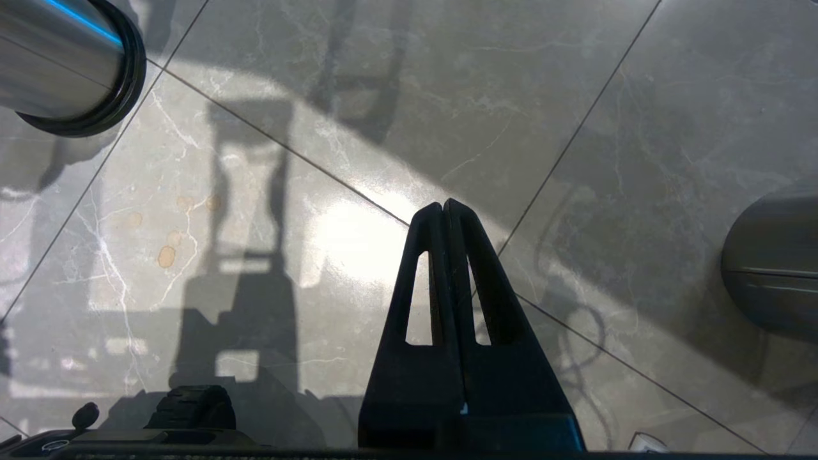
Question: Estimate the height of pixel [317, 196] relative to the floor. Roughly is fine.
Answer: Relative to the floor, the height of pixel [317, 196] is 0 millimeters.

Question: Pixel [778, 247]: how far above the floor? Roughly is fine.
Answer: Relative to the floor, the height of pixel [778, 247] is 82 millimeters.

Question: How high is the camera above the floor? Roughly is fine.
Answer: The camera is 612 millimeters above the floor.

